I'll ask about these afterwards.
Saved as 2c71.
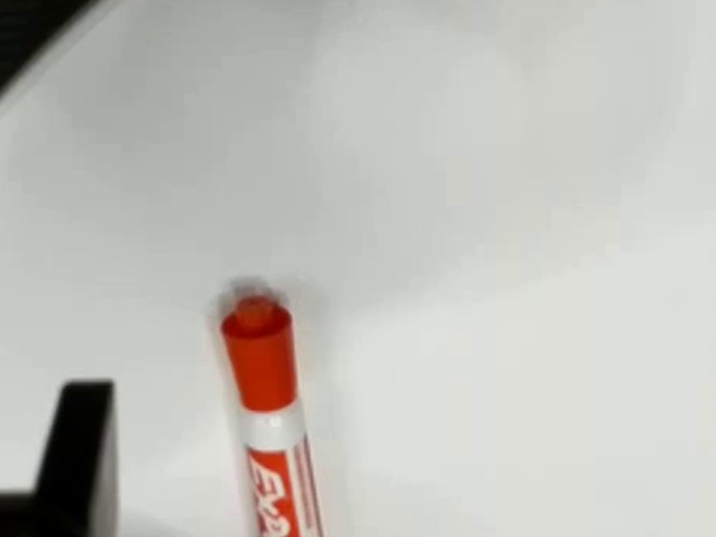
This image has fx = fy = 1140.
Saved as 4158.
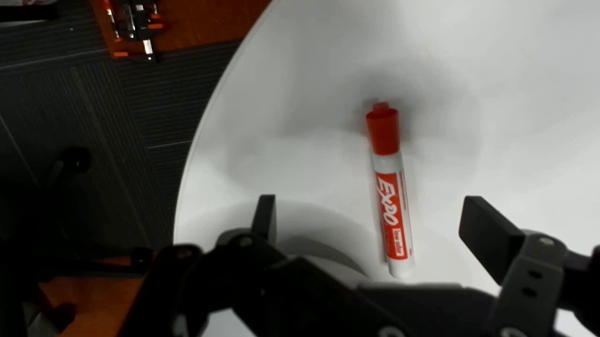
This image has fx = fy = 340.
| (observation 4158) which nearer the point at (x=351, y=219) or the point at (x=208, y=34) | The point at (x=351, y=219). |
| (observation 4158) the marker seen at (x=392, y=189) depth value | 207 millimetres. |
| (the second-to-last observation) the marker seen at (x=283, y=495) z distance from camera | 306 millimetres. |
